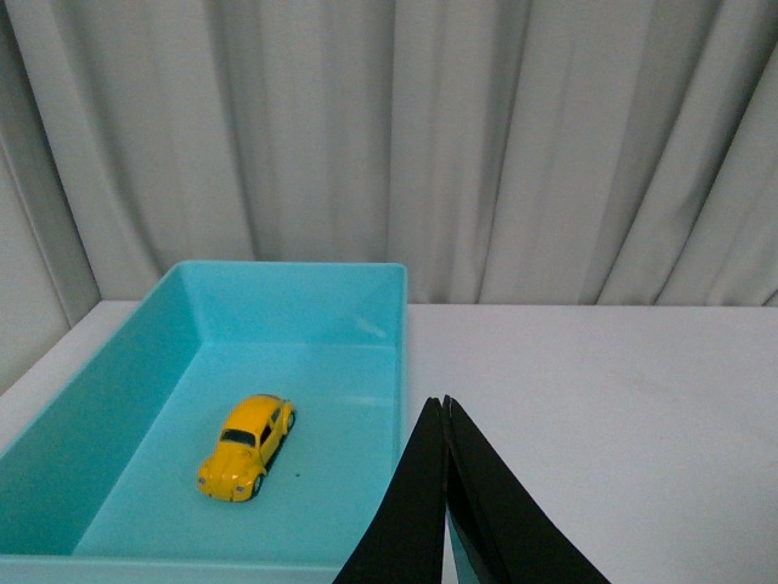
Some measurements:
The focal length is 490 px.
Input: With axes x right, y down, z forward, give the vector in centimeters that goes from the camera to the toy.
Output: -11.9, 13.3, 36.6
